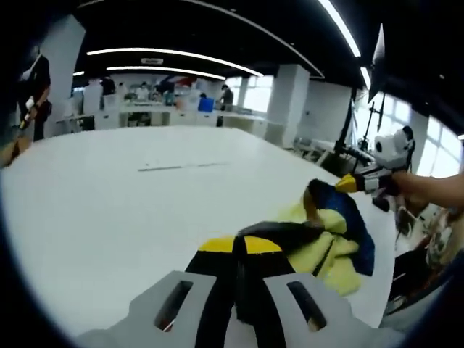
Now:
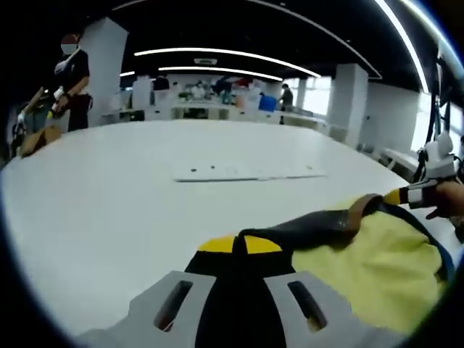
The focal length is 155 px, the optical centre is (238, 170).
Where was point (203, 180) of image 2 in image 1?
[152, 170]
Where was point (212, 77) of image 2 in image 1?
[156, 77]
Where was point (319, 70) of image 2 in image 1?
[261, 70]
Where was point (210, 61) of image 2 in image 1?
[156, 61]
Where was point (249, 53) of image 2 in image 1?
[195, 53]
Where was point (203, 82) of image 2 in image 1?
[147, 82]
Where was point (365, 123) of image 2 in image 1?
[304, 118]
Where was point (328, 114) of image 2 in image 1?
[268, 111]
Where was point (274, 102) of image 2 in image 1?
[212, 103]
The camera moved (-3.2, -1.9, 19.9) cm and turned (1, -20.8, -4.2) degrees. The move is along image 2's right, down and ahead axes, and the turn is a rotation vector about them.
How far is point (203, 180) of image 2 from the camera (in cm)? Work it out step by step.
Match in image 1: (152, 170)
Lens distortion: too large to triangulate
Estimated depth ~ 22.7 cm
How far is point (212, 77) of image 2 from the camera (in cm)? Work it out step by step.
Match in image 1: (156, 77)
Lens distortion: too large to triangulate
Estimated depth ~ 489.2 cm
